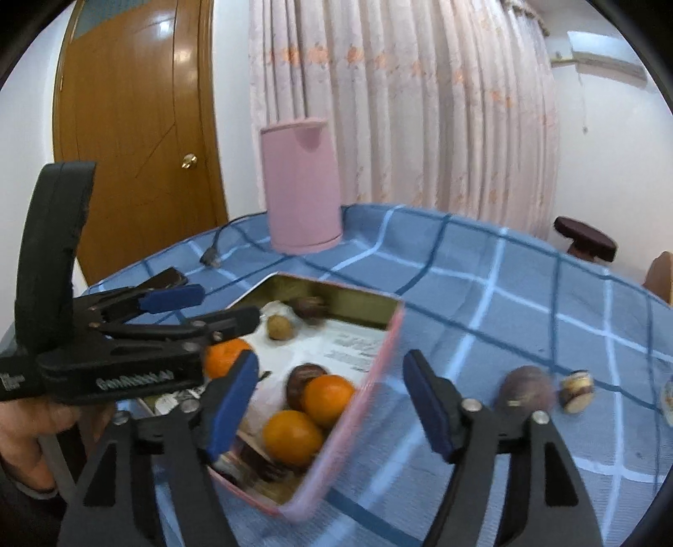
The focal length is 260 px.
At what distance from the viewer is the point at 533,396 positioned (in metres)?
0.121

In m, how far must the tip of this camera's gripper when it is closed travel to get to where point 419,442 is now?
0.098

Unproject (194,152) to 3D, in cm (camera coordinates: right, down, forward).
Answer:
(-56.1, -56.9, 86.4)

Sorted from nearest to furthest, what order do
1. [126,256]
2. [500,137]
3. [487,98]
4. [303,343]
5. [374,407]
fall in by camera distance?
1. [374,407]
2. [303,343]
3. [126,256]
4. [487,98]
5. [500,137]

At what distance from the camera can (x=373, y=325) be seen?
258 mm

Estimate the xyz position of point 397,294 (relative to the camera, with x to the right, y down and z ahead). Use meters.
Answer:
(0.085, 0.008, 0.314)

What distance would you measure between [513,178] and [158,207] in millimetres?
2174

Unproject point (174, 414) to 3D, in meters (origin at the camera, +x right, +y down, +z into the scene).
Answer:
(-0.051, 0.041, 0.066)

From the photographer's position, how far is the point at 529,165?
1.367 m

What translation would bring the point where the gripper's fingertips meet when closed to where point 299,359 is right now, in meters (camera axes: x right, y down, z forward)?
(-0.028, 0.029, 0.101)

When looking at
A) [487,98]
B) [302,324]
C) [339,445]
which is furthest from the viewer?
[487,98]

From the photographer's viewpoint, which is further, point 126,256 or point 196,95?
point 126,256

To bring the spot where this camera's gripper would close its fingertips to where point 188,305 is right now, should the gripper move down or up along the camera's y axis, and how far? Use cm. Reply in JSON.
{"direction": "up", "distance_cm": 2.2}

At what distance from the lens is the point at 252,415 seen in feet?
0.586

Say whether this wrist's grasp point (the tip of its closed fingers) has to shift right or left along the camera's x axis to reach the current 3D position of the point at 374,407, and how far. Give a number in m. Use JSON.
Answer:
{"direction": "right", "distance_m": 0.034}

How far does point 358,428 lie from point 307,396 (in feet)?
0.153

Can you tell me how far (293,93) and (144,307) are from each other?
39.55 inches

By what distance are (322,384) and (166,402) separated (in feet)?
0.458

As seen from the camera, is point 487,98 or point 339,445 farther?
point 487,98

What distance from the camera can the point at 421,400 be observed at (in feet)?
0.296

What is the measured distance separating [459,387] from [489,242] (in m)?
0.261

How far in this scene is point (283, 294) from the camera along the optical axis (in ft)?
0.972

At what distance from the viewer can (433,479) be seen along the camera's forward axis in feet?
0.408

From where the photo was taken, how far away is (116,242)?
81.5 cm

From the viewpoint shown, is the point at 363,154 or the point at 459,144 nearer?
the point at 363,154

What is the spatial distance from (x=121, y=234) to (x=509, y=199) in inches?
91.35

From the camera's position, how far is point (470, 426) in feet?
0.211
